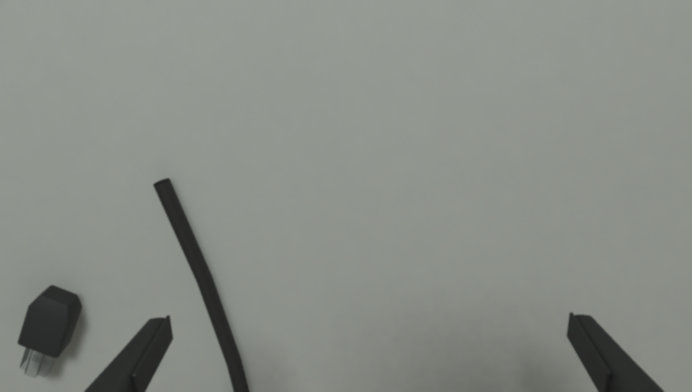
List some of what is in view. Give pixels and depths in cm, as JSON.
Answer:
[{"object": "plug", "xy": [48, 329], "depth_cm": 24.0}]

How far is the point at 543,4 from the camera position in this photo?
0.205 m

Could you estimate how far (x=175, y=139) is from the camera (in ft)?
0.738

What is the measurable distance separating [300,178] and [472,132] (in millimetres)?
69

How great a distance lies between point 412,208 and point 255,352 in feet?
0.317

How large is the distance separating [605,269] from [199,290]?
17.0 cm

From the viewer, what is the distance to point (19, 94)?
22.0cm

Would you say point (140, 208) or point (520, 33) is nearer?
point (520, 33)

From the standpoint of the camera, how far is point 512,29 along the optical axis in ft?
0.684

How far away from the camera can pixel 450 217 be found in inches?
9.23

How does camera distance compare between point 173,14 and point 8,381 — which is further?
point 8,381

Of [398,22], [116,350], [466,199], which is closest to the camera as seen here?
[398,22]

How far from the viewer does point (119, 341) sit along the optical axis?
0.258 meters

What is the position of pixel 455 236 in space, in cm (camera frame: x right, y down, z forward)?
(4.5, 1.7, 23.7)

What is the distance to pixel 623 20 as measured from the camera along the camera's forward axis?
20.7cm

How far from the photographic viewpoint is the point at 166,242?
241 millimetres

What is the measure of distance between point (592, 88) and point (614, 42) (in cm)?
1.7

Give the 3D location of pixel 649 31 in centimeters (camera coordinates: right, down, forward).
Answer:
(10.9, -5.9, 20.8)
